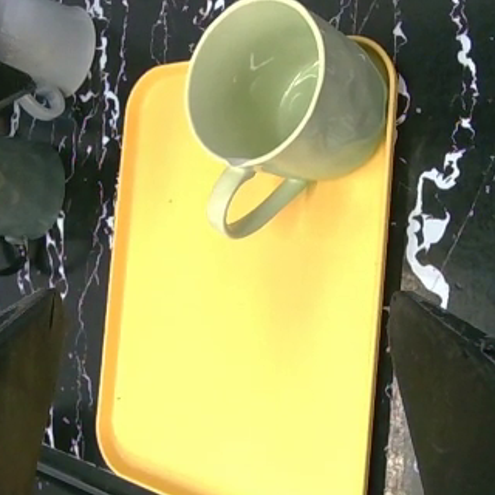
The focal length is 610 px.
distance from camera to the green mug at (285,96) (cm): 38.3
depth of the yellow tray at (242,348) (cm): 40.0
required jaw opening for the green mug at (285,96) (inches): 3.8
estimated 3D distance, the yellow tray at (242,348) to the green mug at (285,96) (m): 0.166
